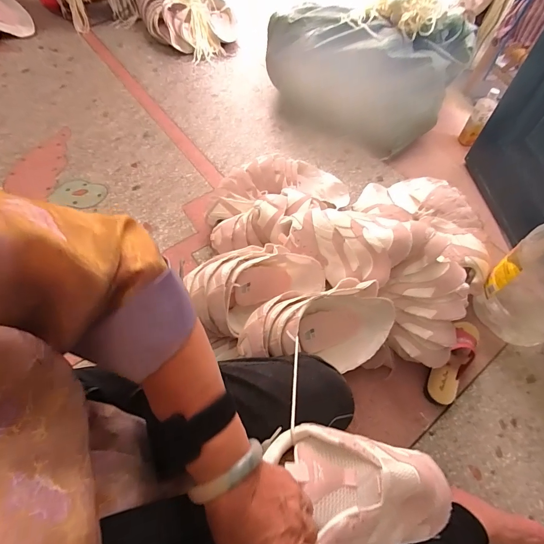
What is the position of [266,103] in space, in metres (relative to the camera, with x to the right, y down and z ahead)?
(-0.020, -0.698, 1.352)

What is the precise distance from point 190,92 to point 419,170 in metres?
0.962

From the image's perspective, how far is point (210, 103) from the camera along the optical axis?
4.357 ft

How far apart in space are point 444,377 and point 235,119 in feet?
3.716

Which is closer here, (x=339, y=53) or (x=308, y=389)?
(x=308, y=389)

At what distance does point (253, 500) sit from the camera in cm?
27.4

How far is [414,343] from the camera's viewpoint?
27.30 inches

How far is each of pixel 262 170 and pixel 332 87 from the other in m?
0.579

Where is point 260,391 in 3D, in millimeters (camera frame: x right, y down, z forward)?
(-12, 145, 414)

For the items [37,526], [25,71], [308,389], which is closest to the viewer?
[37,526]

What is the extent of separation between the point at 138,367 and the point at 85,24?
1.979 meters

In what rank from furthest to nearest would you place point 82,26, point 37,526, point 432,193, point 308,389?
point 82,26
point 432,193
point 308,389
point 37,526

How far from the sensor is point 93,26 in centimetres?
162.4

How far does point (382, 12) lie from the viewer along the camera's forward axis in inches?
42.04

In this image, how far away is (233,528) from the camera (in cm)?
26.5

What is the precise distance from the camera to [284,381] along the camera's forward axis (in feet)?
1.450

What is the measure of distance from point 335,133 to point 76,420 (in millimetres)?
1273

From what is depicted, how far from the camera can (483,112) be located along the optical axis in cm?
110.7

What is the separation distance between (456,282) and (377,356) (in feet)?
0.815

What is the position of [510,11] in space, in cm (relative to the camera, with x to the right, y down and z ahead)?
(88.8, -97.0, 115.6)

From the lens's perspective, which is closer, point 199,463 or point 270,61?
point 199,463

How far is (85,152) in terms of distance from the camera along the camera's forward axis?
4.008 feet
